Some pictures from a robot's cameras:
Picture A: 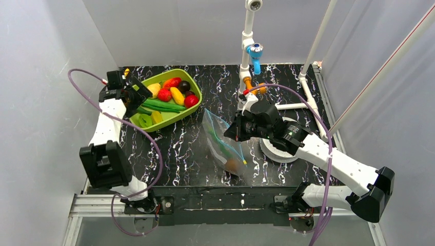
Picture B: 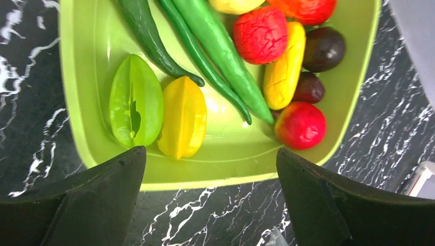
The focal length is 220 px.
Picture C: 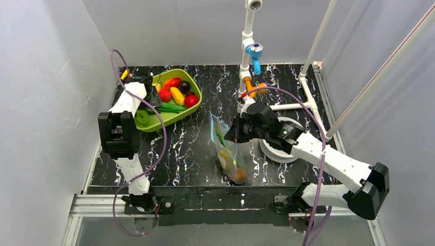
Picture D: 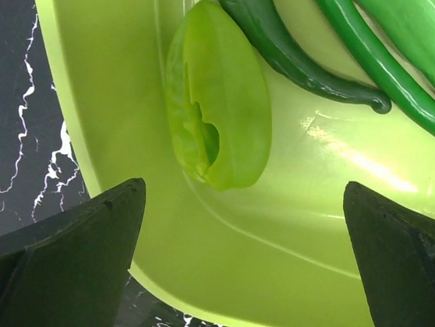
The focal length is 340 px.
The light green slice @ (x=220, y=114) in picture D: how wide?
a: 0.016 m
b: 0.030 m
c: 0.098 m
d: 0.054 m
d
